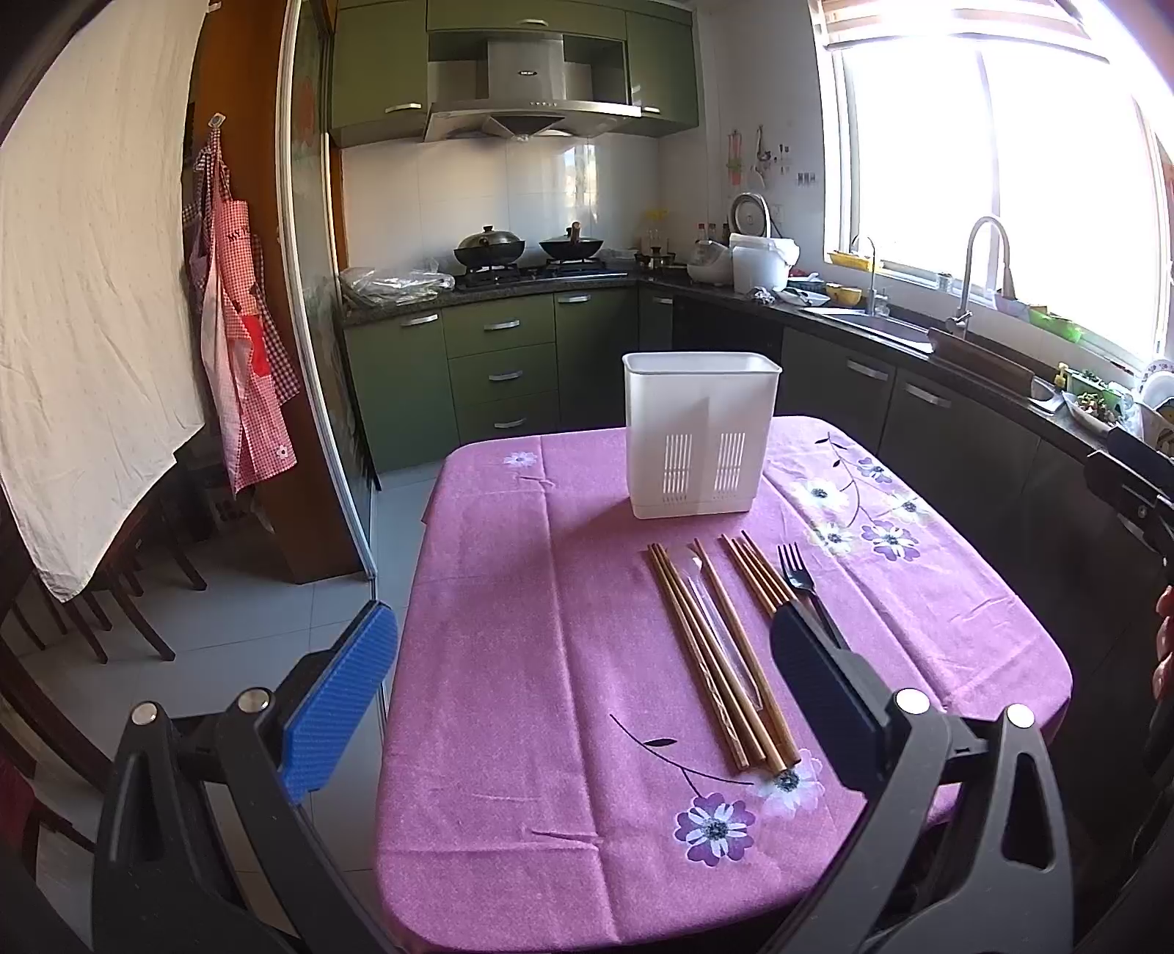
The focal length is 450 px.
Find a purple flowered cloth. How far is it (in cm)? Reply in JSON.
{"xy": [529, 661], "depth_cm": 31.5}
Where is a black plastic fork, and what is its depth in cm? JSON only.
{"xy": [797, 569], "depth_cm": 37.8}
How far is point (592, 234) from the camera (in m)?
2.209
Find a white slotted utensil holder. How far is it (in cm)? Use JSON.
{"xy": [698, 434], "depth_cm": 40.8}
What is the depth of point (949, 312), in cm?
105.4
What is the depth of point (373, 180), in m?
1.654
